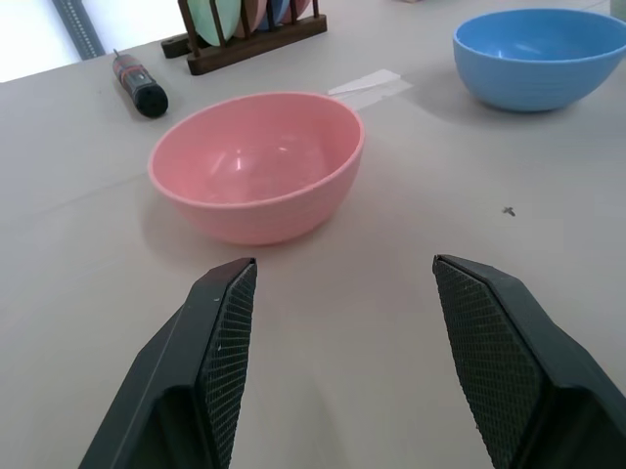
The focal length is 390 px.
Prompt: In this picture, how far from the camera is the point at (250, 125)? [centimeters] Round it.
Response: 30cm

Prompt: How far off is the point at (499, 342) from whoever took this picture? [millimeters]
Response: 69mm

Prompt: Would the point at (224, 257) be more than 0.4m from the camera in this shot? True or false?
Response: false

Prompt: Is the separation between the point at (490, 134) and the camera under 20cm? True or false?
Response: false

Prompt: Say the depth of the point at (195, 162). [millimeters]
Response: 276mm

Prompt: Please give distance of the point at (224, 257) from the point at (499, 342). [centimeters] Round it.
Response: 20cm

